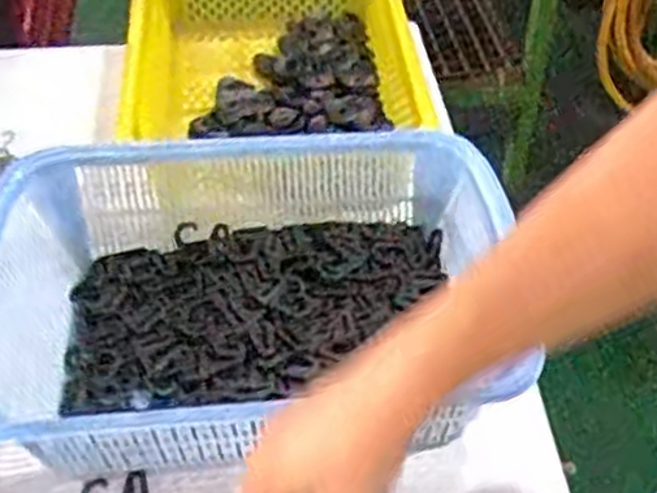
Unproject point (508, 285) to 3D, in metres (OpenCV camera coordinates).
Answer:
(0.078, 0.017, 0.380)

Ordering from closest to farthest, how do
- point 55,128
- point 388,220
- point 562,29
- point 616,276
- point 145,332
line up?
1. point 616,276
2. point 145,332
3. point 388,220
4. point 55,128
5. point 562,29

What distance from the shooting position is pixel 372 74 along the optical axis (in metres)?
0.897

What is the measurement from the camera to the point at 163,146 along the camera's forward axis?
2.247ft

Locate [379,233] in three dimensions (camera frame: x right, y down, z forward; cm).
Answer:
(4.2, -1.1, 72.2)

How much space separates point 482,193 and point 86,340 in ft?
1.019

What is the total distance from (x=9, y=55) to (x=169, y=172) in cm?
35.3

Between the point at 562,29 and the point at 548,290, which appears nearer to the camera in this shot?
the point at 548,290

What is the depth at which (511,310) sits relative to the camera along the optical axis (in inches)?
14.99

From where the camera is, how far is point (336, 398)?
380 millimetres

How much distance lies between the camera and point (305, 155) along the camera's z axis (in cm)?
69.8

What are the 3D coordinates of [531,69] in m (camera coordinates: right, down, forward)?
(0.342, -0.298, 1.488)

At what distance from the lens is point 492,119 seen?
5.014ft

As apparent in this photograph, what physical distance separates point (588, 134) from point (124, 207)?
1120 millimetres

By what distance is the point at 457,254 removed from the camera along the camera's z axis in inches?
27.02

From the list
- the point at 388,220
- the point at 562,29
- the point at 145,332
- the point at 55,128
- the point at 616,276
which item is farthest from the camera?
the point at 562,29

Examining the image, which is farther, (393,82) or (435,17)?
(435,17)

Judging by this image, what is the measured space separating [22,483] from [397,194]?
13.65 inches

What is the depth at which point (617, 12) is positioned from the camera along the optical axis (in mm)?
1407

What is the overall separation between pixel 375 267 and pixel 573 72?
37.90 inches

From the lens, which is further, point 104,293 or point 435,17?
point 435,17

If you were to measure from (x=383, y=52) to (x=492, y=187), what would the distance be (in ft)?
1.268

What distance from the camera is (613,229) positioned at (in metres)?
0.373
